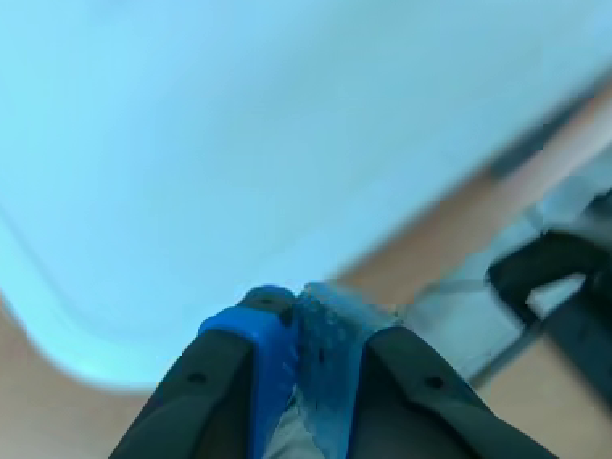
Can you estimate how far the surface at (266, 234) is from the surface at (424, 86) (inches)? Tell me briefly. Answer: Estimated: 3.3 in.
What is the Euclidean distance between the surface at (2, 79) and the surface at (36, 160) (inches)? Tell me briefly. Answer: It's about 1.6 in.
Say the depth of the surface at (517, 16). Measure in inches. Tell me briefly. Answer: About 10.2 in.
